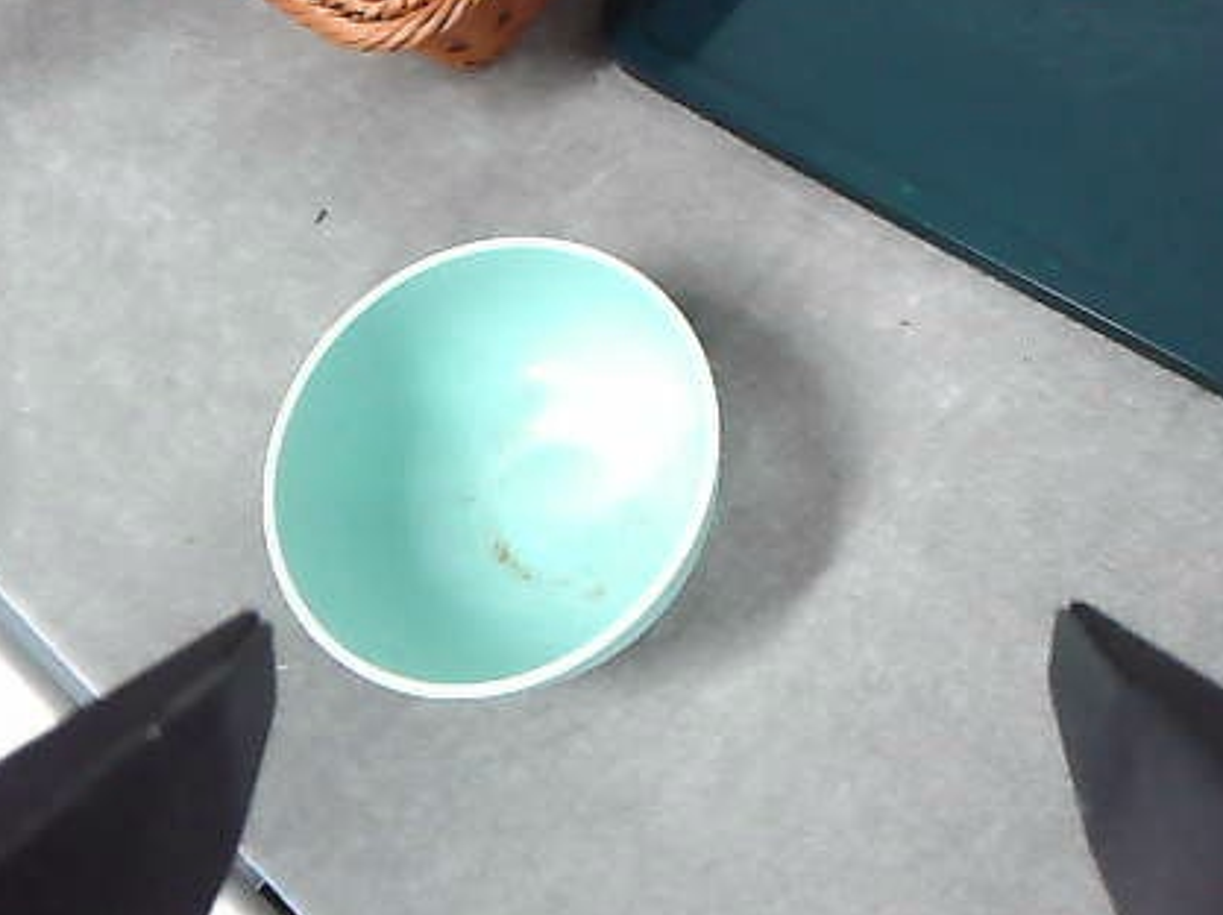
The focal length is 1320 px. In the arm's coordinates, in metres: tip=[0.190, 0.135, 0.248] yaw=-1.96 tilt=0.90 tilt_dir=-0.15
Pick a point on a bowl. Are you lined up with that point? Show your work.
Bowl: pixel (491, 464)
Spot straight below the gripper: (923, 895)
Error right in the image ≈ -0.115 m
Error up in the image ≈ 0.118 m
Image right, in the arm's axes = (cos(yaw), sin(yaw)) = (cos(-1.96), sin(-1.96)) = (-0.379, -0.925)
Image up, in the arm's axes = (-sin(yaw), cos(yaw)) = (0.925, -0.379)
Move = error right × image right + error up × image up = -0.115 × (-0.379, -0.925) + 0.118 × (0.925, -0.379) = (0.153, 0.062) m
Target = tip + move = (0.190, 0.135) + (0.153, 0.062) = (0.343, 0.197) m
Distance to move = √(0.153² + 0.062²) = 0.165 m
Lined up (within 0.02 m)? 0.165 ≥ 0.02, so no
